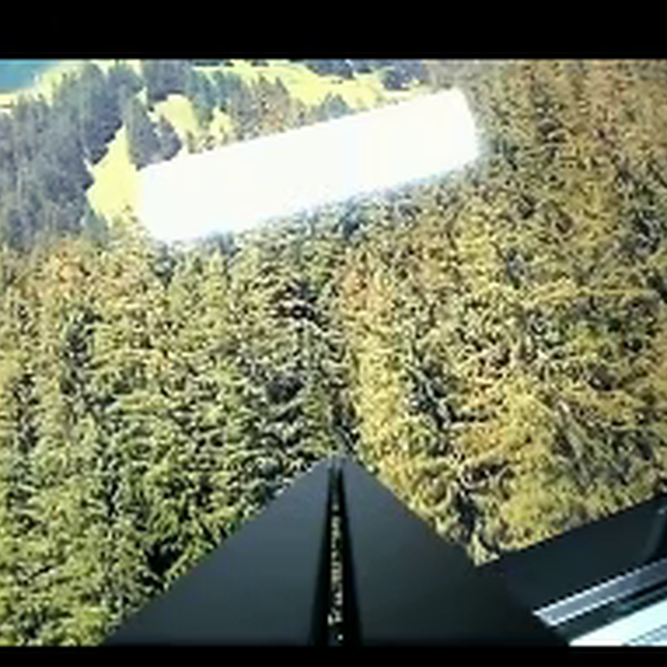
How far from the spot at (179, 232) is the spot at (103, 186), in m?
0.054 m
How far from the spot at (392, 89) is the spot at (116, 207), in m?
0.196 m
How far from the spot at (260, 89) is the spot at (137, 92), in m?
0.077 m
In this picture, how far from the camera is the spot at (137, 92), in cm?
52.9 cm
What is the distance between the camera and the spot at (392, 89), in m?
0.557 m
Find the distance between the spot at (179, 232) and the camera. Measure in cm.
50.8 cm
